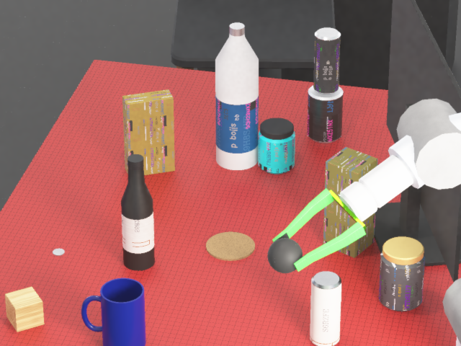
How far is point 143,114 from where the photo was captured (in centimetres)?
363.7

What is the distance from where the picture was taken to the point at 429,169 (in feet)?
9.514

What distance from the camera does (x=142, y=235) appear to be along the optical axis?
3.376 m

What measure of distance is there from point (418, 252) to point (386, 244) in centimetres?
6.1

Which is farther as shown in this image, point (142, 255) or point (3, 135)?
point (3, 135)

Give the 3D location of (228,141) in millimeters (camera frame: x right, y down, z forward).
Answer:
(-4, -64, 3696)

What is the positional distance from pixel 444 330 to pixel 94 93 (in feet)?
3.689

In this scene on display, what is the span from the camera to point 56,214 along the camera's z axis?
3.585 metres

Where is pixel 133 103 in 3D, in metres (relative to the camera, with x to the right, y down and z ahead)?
(-0.195, -0.140, 3.617)

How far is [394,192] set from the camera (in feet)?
9.553

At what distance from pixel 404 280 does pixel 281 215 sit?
0.401 metres

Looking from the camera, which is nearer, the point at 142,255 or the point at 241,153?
the point at 142,255

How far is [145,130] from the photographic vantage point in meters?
3.656

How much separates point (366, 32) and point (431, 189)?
6.723 ft

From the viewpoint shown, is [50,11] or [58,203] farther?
[50,11]

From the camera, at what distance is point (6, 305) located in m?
3.268

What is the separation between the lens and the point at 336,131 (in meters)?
3.813
